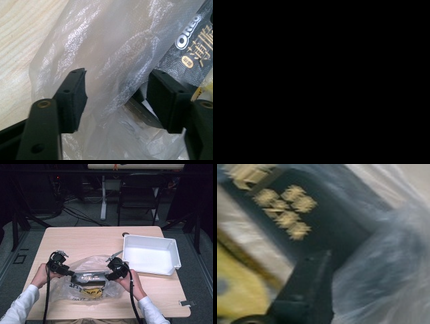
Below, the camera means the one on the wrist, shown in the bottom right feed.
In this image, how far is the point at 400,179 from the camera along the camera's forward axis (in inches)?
7.79

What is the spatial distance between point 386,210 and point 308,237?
40 mm

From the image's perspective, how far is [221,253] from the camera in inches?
7.41

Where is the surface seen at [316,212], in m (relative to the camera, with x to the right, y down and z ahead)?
(-0.003, -0.015, 0.150)

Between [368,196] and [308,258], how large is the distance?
0.063 m

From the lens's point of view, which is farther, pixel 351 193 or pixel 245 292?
pixel 245 292

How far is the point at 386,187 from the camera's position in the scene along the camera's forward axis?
0.198m

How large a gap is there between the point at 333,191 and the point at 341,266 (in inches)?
1.51

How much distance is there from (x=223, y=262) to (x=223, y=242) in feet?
0.039

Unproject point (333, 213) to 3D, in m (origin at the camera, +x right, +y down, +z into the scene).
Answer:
(0.005, -0.015, 0.148)

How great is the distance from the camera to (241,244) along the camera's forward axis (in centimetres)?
18.8

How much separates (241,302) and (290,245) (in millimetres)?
53

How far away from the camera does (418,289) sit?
0.174 metres

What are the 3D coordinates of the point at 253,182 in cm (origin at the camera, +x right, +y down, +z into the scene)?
(-3.4, -3.1, 16.1)

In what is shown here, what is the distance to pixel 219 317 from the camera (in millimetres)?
177

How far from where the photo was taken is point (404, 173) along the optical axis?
19.9cm

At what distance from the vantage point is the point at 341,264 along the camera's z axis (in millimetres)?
141

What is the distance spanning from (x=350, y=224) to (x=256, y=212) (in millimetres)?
46

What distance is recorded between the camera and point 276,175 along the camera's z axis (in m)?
0.159
